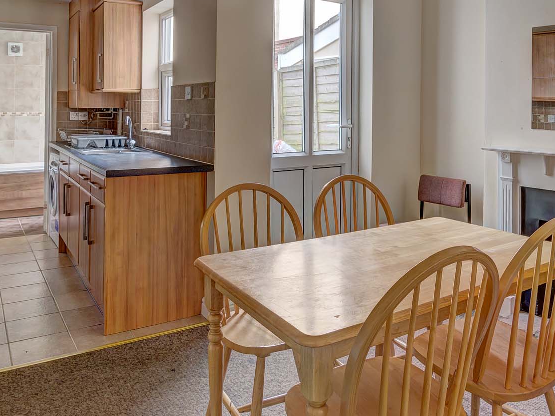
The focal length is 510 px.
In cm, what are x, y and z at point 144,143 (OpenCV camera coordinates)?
(-120, -58, 452)

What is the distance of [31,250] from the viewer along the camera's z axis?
4.61m

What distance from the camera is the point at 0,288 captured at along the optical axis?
3.65 metres

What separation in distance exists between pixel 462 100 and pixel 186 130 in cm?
200

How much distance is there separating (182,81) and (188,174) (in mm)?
803

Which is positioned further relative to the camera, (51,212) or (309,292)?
(51,212)

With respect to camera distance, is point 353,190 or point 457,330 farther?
point 353,190

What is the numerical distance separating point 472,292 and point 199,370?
1.68m

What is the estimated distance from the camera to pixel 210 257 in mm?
1830

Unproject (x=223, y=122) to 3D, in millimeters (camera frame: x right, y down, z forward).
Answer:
(-325, -522, 3036)

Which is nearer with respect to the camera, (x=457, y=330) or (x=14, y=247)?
(x=457, y=330)

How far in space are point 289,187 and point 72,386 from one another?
188 centimetres

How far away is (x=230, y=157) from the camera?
3083mm

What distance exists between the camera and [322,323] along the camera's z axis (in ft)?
4.20

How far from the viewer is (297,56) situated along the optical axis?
3.60 m

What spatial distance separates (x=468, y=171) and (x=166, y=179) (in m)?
2.17

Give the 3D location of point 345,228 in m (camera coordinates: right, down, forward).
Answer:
(0.33, 0.10, 2.48)

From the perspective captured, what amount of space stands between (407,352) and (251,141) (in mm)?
2157

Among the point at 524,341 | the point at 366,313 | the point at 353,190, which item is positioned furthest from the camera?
the point at 353,190

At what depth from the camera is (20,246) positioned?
15.6 feet

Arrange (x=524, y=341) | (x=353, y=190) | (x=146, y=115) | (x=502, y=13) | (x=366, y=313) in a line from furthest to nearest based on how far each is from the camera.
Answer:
(x=146, y=115) → (x=502, y=13) → (x=353, y=190) → (x=524, y=341) → (x=366, y=313)

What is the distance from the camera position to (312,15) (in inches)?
141

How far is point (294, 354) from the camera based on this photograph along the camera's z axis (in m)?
1.37
